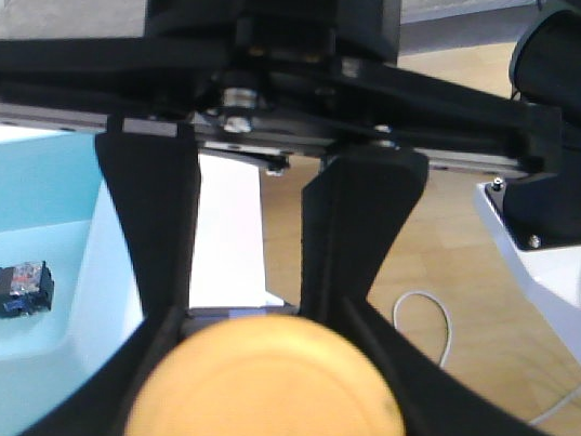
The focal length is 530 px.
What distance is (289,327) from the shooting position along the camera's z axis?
8.2cm

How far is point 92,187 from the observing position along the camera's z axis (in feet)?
1.68

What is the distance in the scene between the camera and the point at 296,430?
7.4 centimetres

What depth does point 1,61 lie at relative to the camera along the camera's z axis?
126 millimetres

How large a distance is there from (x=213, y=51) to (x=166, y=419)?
0.09 m

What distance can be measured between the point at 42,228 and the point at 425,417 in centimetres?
47.6

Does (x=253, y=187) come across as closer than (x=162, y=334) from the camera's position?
No

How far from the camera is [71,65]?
0.410 ft

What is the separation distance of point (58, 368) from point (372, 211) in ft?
0.80

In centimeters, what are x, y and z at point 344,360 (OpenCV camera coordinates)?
(0.8, 2.1, 8.0)

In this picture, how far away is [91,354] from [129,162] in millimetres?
232

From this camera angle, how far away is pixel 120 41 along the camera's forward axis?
0.13 meters

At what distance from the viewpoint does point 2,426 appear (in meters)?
0.35

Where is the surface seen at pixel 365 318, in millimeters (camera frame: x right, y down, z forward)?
(16, 22, 116)

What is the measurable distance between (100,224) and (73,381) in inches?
4.77

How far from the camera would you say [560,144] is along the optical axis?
0.15 meters

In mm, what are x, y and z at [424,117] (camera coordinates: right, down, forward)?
(35, -27, 142)

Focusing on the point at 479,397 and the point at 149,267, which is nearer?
the point at 479,397

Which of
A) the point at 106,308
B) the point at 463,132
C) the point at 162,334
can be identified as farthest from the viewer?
the point at 106,308

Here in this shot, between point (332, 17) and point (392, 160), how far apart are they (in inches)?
1.71

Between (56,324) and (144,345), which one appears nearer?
(144,345)

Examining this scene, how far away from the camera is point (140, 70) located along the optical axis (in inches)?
4.94

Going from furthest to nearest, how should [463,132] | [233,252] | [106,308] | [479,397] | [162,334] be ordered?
1. [233,252]
2. [106,308]
3. [463,132]
4. [162,334]
5. [479,397]
